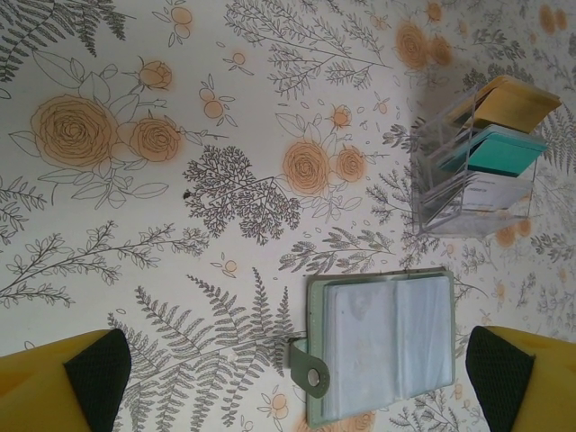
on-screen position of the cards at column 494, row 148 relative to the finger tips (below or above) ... above
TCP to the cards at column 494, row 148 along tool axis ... 20.9 cm
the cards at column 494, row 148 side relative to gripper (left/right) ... right
